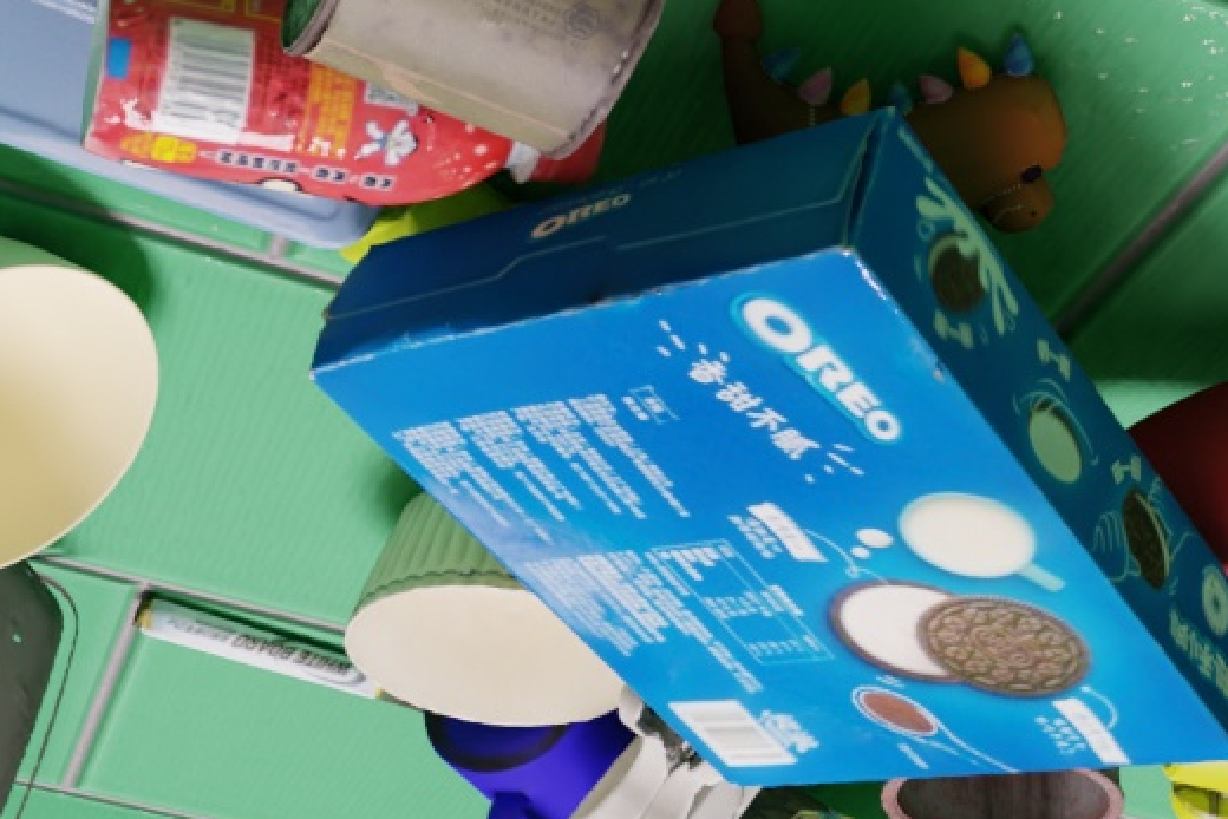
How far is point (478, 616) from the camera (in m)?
0.810
